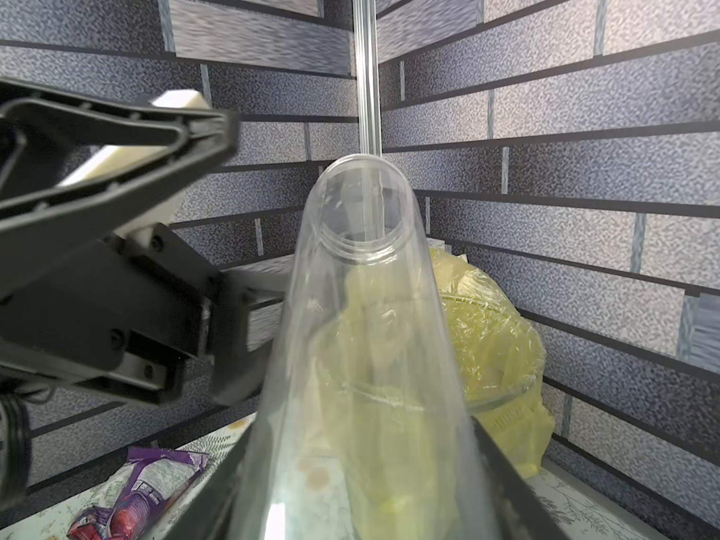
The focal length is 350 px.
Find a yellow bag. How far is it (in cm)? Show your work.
Pixel: (497, 343)
Edges: (478, 268), (530, 476)
Size in the image = √((530 - 478)² + (476 - 268)²) = 214 px
Physical size ≈ 23.8 cm
Depth = focal length × physical size / size in the image = 350 × 23.8 / 214 = 38.9 cm
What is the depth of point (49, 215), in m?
0.08
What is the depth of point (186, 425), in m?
0.66
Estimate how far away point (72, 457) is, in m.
0.56
